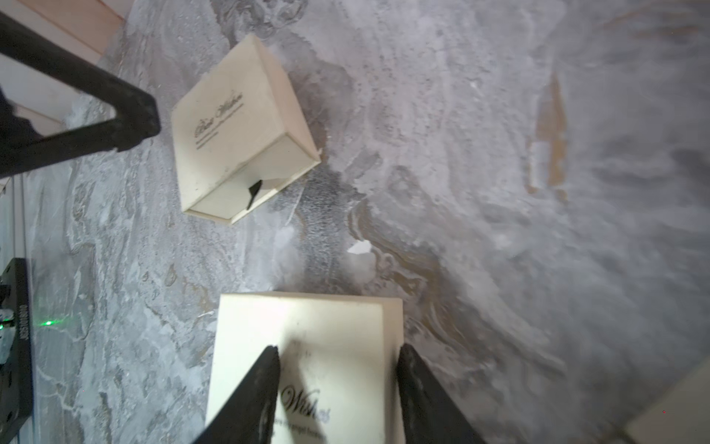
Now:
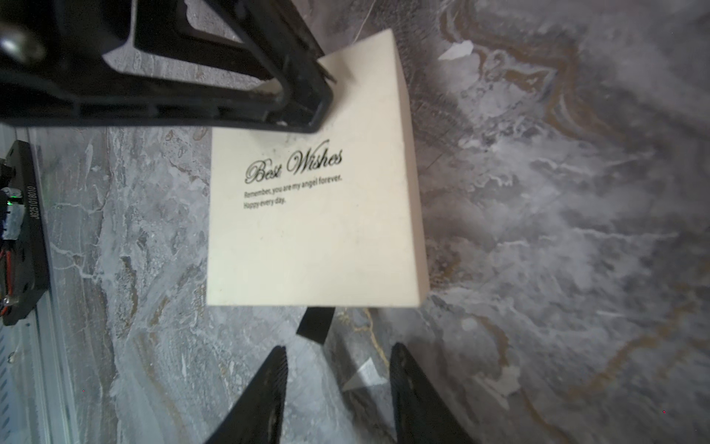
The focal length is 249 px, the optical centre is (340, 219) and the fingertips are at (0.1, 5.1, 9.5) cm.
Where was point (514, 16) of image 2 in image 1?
[397, 227]
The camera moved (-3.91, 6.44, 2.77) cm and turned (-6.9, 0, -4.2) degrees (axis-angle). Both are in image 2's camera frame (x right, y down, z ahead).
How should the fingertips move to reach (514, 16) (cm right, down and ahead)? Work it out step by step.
In image 1: (397, 227)
Lens distortion: small
With the camera's turn undone = (397, 227) rotated by (6.9, 0, 4.2) degrees = (397, 201)
Disparity in y = 201 - 16 = 185 px
Pixels from centre = 201 - 219 = -18 px
Depth = (focal length × move down - pixels from centre × move ahead) / disparity = (249 × 6.44 - (-18) × 2.77) / 185 = (1603.56 - (-49.86)) / 185 = 1653.42 / 185 = 8.9 cm
Right of the camera ≈ 6.3 cm
Down from the camera ≈ -6.8 cm
From the fingertips = (right, down, depth) - fingertips = (6.3, -6.8, 8.9) - (0.1, 5.1, 9.5) = (6.2, -11.9, -0.6) cm
Between the fingers? no
